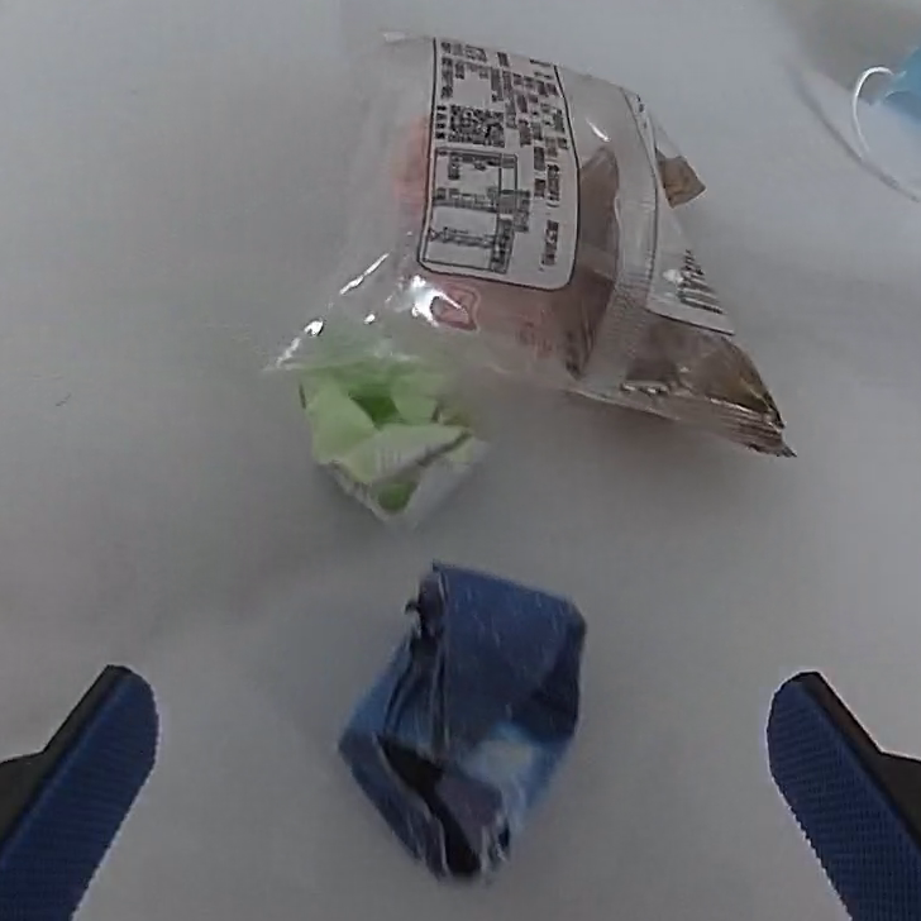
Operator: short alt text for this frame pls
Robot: Gripper above crumpled litter and a plastic package
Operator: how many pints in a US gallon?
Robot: There are 8 US pints in a US gallon.
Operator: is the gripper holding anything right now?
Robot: No, there's nothing between the fingers' pads.
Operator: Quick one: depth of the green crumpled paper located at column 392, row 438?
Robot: 13.6 cm.
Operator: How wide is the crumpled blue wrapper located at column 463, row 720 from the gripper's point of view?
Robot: 3.5 cm.
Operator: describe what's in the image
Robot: A gripper's two blue-padded fingers are over a pale surface with a crumpled dark blue item, a crumpled green item, a clear labeled plastic package, and part of a light blue item with a white loop at the right edge.
